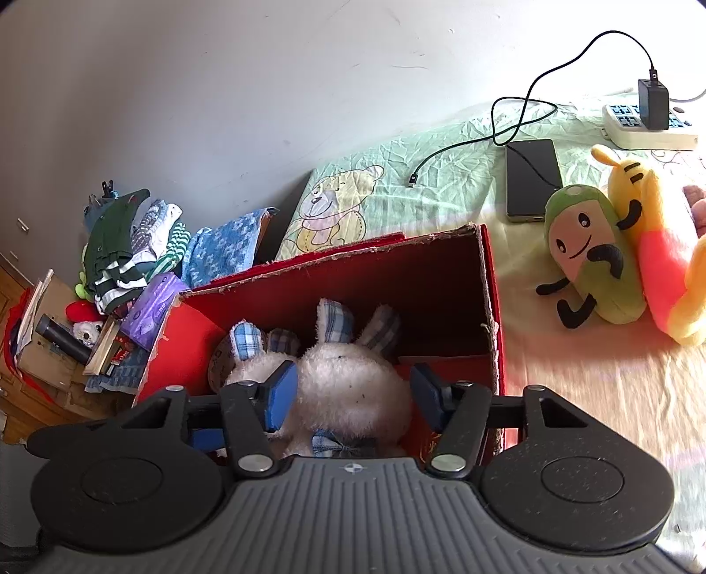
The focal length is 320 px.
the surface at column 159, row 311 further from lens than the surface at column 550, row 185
yes

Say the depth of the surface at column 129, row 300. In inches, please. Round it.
23in

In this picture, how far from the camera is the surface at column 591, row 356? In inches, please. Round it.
8in

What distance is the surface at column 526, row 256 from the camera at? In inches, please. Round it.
12in

